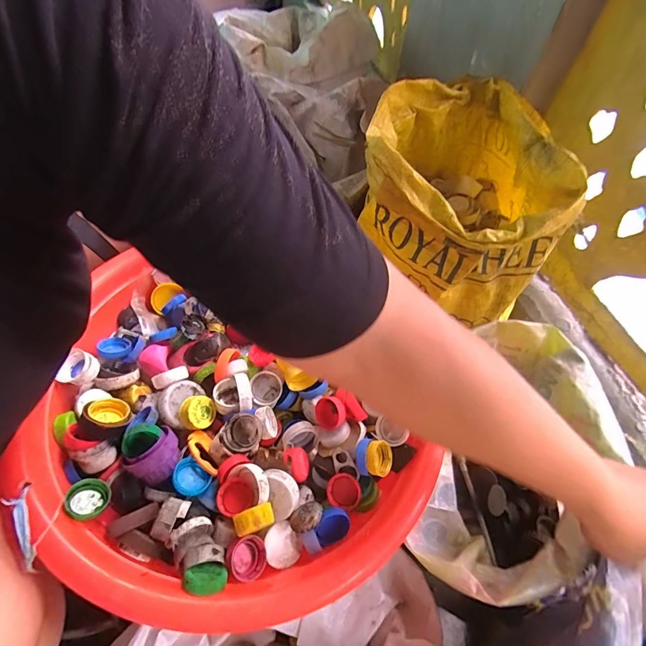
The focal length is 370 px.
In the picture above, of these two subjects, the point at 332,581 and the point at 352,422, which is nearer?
the point at 332,581

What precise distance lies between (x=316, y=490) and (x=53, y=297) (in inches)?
9.97

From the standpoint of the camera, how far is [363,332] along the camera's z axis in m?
0.19

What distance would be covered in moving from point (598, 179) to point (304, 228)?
58.0 centimetres

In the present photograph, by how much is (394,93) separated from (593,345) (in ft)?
1.64

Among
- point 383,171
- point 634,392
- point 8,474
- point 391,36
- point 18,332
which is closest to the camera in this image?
point 18,332

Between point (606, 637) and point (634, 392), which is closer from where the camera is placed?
point (606, 637)

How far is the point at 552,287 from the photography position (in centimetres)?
68.6

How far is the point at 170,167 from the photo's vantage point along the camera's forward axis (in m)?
0.14

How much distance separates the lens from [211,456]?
12.95 inches

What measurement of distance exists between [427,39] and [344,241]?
0.97 metres

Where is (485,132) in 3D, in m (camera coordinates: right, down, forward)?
(0.248, -0.291, 0.565)

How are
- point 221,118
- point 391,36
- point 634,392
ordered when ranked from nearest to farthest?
point 221,118 < point 634,392 < point 391,36

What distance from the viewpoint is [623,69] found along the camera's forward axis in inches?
18.44

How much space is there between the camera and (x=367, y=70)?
765mm

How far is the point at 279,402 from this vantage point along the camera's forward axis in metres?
0.37

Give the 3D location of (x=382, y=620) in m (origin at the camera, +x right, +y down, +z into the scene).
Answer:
(0.065, 0.324, 0.403)

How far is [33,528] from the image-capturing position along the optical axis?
0.26 meters

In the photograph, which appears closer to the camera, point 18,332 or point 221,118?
point 221,118

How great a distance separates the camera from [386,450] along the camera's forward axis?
34.1 cm

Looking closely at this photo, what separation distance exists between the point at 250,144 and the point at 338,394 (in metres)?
0.25

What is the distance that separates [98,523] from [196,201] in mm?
297

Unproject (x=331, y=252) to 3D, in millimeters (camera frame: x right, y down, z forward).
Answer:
(4, -33, 173)
